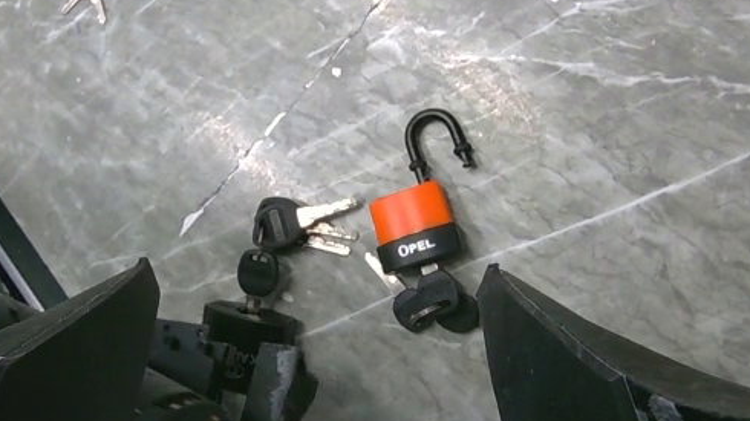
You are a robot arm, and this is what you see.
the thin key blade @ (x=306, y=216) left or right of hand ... left
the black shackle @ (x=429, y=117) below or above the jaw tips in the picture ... above
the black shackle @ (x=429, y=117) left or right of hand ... right
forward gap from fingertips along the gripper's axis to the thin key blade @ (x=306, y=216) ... 15.1 centimetres
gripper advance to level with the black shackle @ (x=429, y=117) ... 18.0 centimetres
